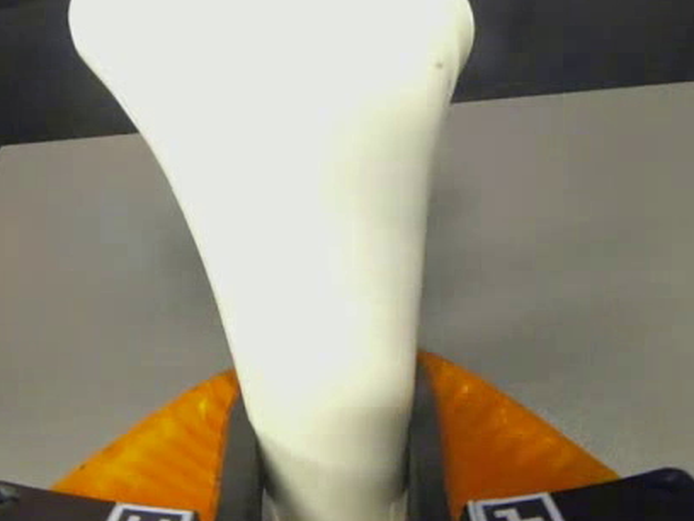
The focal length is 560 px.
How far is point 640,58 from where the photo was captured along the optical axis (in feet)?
2.994

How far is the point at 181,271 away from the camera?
0.287 meters

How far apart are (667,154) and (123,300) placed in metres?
0.347

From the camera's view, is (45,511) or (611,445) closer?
(45,511)

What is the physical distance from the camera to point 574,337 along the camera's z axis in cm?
25.2

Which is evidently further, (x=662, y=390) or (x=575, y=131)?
(x=575, y=131)

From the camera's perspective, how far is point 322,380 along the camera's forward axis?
115 mm

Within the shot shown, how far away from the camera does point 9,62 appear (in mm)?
722

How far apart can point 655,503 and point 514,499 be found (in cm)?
2.4

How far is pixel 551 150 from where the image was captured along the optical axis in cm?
32.8

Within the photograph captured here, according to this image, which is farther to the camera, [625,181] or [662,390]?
[625,181]

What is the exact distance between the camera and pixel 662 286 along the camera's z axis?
0.264 m

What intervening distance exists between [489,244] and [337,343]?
0.640ft

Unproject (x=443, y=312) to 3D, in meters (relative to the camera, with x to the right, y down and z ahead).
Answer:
(0.046, 0.030, 0.269)

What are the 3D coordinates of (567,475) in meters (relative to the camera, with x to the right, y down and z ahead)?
(0.041, 0.050, 0.094)

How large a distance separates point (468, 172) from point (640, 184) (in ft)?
0.359

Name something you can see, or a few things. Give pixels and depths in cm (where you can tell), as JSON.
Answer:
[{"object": "grey counter", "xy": [625, 274], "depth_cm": 27.0}, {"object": "white garment steamer", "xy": [293, 189]}]

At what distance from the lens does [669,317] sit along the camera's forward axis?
0.253 m
